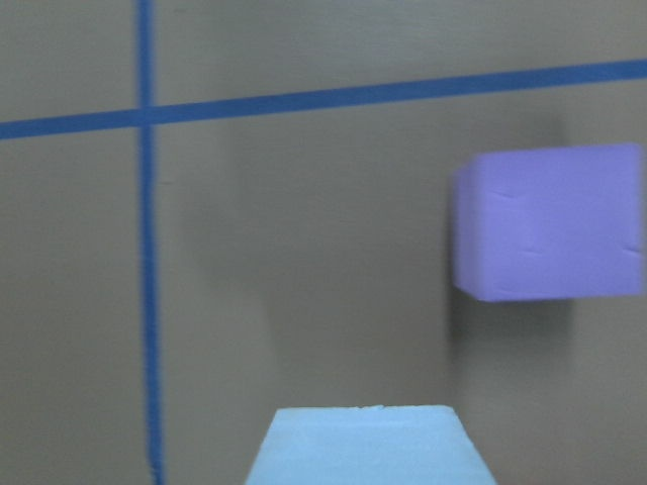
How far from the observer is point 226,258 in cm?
25.8

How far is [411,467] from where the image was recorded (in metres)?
0.115

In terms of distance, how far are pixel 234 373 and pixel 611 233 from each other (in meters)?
0.195

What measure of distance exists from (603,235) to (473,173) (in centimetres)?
5.5

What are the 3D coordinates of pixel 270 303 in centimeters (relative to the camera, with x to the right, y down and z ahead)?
(-2.9, 3.5, 25.6)

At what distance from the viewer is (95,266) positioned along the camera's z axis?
267 mm

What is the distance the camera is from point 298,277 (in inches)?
10.02

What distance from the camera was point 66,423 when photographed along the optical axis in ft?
0.890

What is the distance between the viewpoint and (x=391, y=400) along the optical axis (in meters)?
0.251

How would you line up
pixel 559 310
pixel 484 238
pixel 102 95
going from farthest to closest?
pixel 102 95 > pixel 559 310 > pixel 484 238

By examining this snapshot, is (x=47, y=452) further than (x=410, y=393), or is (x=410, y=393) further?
(x=47, y=452)

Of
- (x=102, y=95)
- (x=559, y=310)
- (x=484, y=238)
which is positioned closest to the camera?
(x=484, y=238)

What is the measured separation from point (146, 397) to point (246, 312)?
77 mm

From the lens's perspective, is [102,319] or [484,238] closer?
[484,238]

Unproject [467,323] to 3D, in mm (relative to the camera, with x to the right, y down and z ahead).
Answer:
(76, 44, 245)

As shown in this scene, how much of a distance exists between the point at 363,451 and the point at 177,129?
0.662ft

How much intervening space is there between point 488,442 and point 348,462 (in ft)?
0.520

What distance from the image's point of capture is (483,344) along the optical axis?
245 mm

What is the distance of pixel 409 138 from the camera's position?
246mm

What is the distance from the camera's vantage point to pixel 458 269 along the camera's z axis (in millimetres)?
232

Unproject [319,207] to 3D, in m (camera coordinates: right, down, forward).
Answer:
(-0.002, -0.018, 0.252)

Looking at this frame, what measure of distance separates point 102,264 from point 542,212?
9.02 inches

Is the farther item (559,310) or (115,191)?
(115,191)
